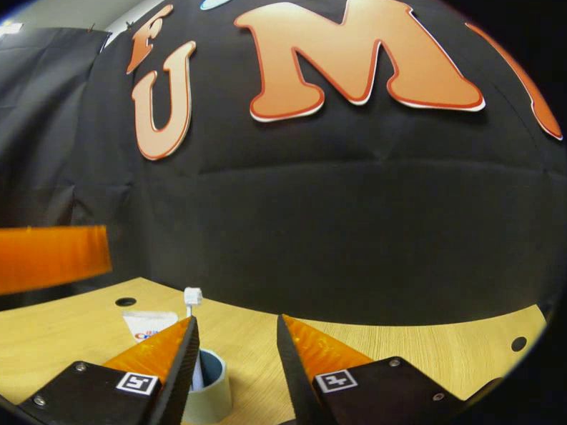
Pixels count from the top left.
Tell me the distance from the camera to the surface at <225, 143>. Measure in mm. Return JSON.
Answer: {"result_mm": 404}
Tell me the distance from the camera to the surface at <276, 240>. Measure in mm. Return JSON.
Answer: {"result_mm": 399}
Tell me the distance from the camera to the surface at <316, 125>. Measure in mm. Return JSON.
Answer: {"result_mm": 331}
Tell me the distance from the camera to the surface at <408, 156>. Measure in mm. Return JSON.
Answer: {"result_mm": 286}
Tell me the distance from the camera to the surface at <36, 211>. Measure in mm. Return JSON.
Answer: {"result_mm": 481}
